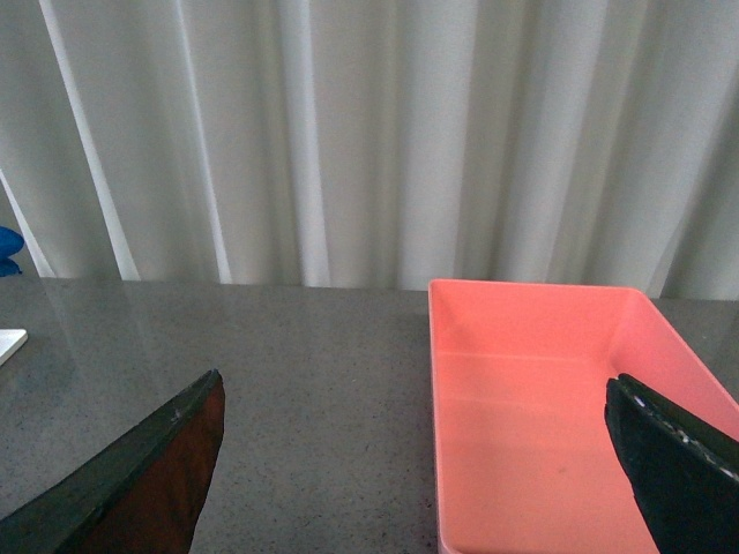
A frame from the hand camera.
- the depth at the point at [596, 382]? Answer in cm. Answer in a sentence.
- From the viewpoint of this photo, the point at [596, 382] is 54.2 cm away.
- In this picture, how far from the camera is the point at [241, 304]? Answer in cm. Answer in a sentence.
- The distance between the lens and the point at [241, 304] is 70.6 cm.
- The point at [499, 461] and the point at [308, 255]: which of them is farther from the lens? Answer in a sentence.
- As for the point at [499, 461] and the point at [308, 255], the farther away is the point at [308, 255].
